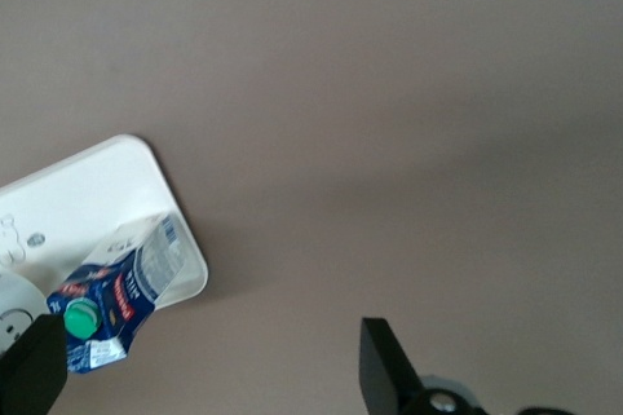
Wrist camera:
> Distance the end effector must still advance to draw level with the carton at (113,295) (mm)? Leave out the unit.
280
> left/right distance from the fingertips to the carton at (113,295)
(Unit: mm)
left: 112
